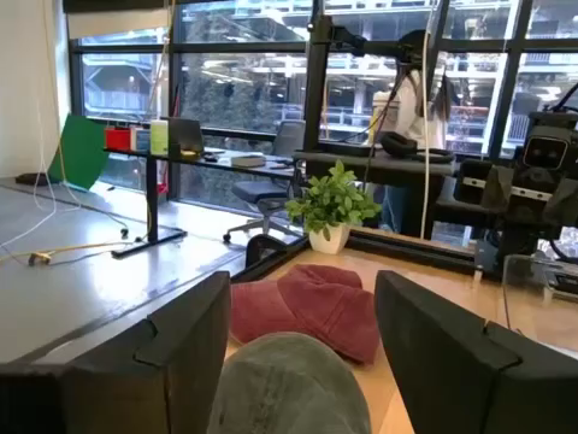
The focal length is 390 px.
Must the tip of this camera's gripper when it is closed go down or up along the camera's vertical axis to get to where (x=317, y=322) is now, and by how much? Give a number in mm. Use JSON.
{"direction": "down", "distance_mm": 102}

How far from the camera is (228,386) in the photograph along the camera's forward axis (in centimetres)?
28.9

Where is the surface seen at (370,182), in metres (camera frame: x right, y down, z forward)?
(0.233, -0.099, 1.142)

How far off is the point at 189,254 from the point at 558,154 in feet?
8.89

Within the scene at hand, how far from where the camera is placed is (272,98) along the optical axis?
3.63 meters

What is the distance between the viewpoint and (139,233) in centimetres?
333.4

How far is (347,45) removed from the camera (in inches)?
49.18

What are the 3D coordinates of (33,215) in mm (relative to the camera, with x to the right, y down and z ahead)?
(-2394, -17, 3509)

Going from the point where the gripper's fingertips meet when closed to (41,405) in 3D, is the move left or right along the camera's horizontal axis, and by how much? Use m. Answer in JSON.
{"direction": "left", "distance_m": 0.027}

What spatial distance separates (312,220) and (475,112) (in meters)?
2.93

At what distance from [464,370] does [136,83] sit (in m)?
4.70

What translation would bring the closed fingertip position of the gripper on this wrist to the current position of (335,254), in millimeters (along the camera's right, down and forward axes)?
(85, 55, 667)

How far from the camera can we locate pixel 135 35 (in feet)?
13.38

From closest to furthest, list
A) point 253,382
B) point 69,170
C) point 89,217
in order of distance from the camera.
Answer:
point 253,382 → point 89,217 → point 69,170

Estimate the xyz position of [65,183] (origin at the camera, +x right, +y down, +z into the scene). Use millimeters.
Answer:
(-2573, -380, 4349)

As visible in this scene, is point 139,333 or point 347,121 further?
point 347,121

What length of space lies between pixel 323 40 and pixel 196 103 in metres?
3.00

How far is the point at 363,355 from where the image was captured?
1.449ft

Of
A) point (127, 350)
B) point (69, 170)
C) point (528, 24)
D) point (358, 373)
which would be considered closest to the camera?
point (127, 350)

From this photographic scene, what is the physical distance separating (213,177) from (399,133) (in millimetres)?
2783

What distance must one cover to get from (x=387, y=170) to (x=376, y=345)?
29.15 inches

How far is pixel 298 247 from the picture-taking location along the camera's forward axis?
751mm

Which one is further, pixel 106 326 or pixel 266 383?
pixel 106 326

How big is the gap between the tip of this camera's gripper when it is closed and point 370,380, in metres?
0.35

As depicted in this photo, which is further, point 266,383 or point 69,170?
point 69,170

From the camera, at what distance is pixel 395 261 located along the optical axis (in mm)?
780

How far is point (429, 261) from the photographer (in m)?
0.77
